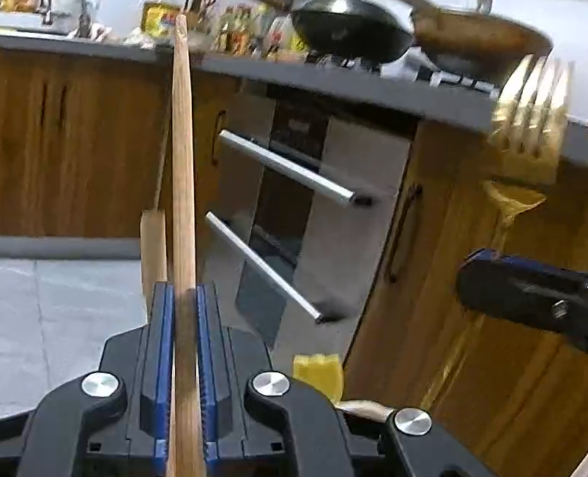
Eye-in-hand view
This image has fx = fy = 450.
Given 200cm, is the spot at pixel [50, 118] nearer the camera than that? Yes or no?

yes

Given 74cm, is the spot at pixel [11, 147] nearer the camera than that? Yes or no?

no

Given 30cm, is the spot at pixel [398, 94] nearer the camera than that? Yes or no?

no

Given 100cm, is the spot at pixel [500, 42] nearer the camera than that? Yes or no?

yes

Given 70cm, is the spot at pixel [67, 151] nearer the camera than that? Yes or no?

no

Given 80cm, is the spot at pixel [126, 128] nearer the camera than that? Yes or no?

no

